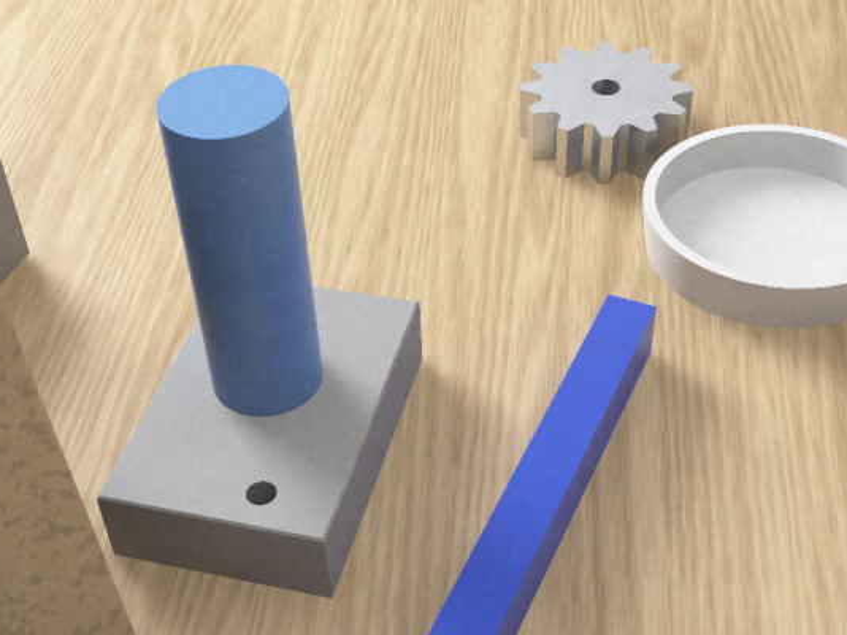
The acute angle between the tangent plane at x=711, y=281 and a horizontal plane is 84°.
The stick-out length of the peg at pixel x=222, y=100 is 0.07m.
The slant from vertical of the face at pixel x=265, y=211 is 0°.
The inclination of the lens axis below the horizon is 42°.
